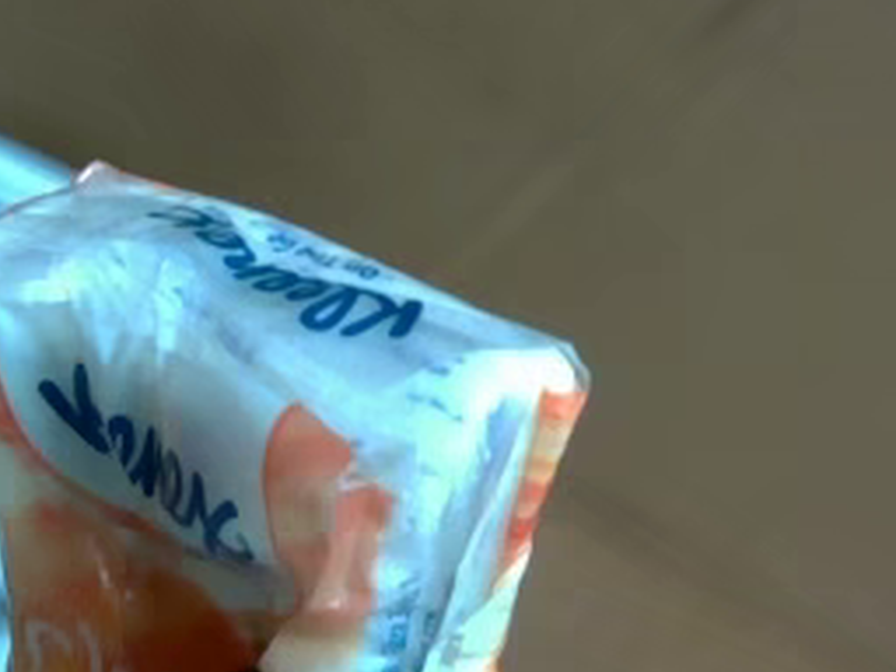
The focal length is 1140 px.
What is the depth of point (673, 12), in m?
0.239
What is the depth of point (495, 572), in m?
0.098
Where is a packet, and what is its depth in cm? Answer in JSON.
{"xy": [267, 428], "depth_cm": 8.7}
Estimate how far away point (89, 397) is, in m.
0.098
